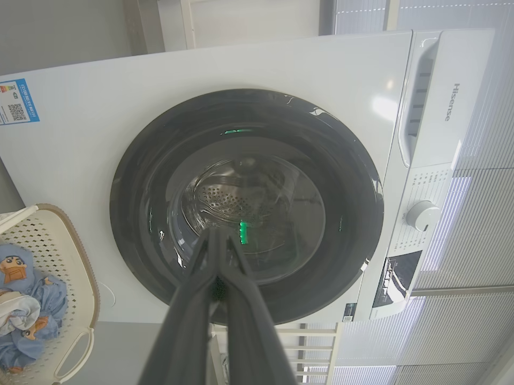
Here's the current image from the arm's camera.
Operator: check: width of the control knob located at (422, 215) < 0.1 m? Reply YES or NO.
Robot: YES
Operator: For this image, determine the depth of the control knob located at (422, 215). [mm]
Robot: 470 mm
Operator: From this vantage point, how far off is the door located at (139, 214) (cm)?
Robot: 48.0 cm
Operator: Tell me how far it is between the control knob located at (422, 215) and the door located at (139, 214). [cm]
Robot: 51.0 cm
